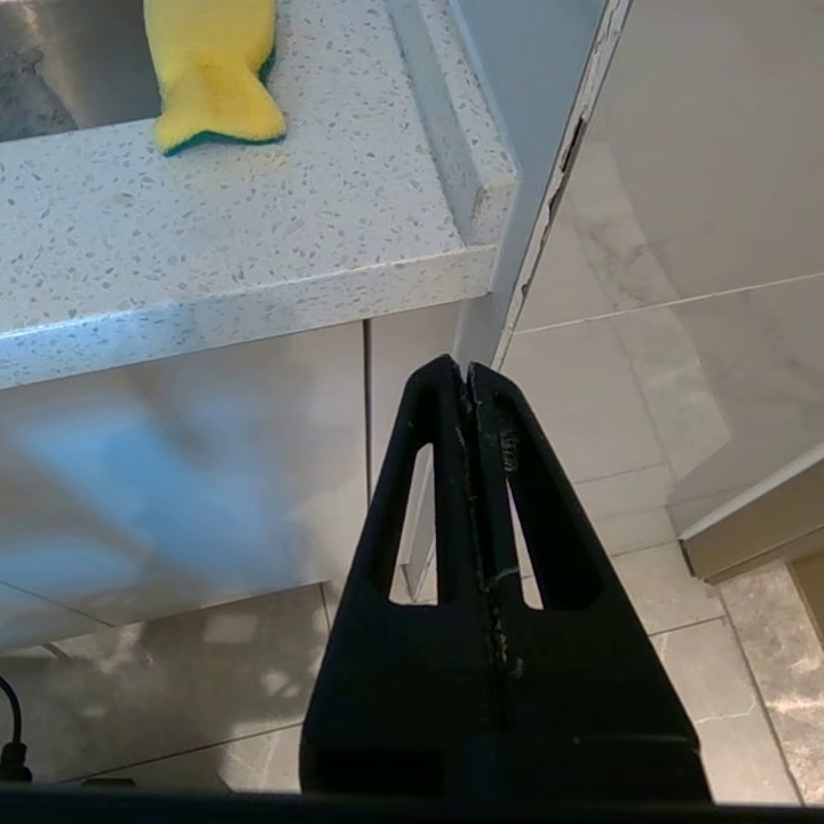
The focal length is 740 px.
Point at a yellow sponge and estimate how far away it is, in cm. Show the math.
Position in the image: (213, 36)
Edge pixels: (156, 77), (262, 68)
Apparent span = √((262 − 156)² + (77 − 68)²) = 106 px
Real span ≈ 4.7 cm
Distance from the camera = focal length × real span ÷ apparent span = 740 × 4.7 ÷ 106 = 32.8 cm
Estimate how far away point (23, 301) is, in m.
0.283
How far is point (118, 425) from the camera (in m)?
0.429
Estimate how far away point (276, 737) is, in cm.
97.0
